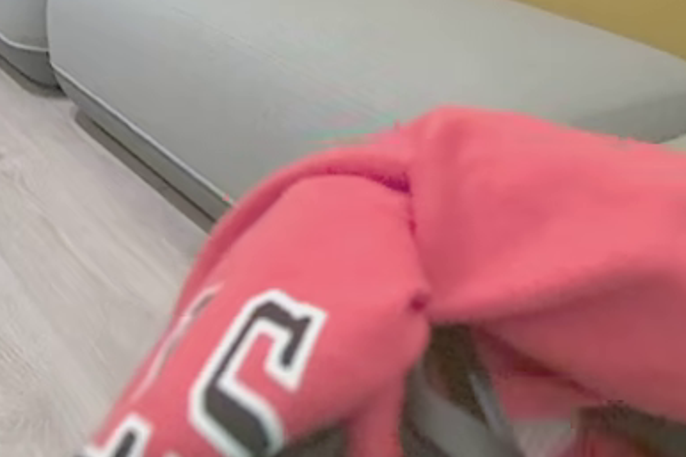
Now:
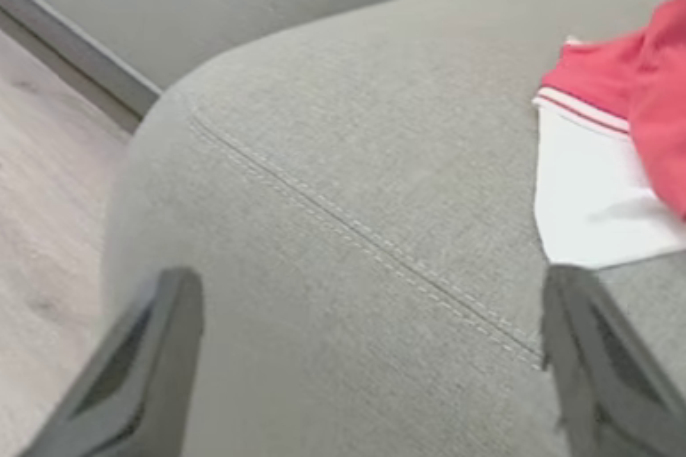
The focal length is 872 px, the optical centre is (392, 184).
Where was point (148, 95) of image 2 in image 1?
hidden
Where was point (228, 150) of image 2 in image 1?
hidden
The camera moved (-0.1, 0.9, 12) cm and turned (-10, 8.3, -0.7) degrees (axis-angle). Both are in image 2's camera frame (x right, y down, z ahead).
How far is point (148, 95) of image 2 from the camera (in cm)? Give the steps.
Match in image 1: hidden, so can't triangulate
Estimated depth ≈ 95.3 cm
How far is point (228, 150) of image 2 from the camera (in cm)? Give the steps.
Match in image 1: hidden, so can't triangulate
Estimated depth ≈ 47.0 cm
